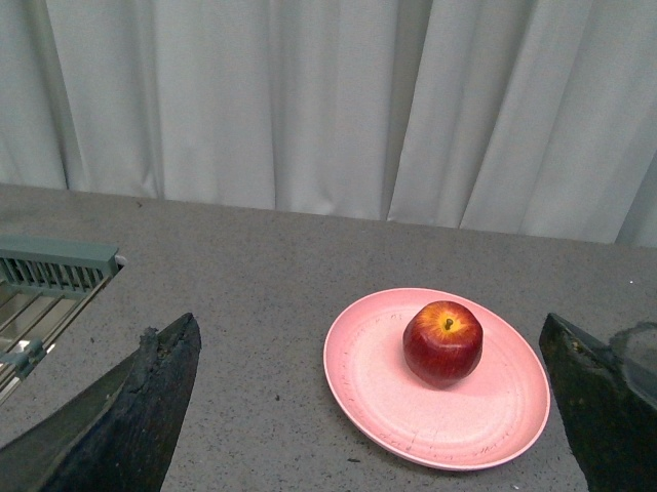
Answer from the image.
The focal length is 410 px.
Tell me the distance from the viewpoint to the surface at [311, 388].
0.420 m

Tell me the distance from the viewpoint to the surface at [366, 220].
0.725 m

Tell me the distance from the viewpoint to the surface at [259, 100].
0.636 m

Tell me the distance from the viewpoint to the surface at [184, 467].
0.346 m

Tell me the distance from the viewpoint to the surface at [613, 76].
0.566 m

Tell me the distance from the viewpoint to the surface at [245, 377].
0.428 m

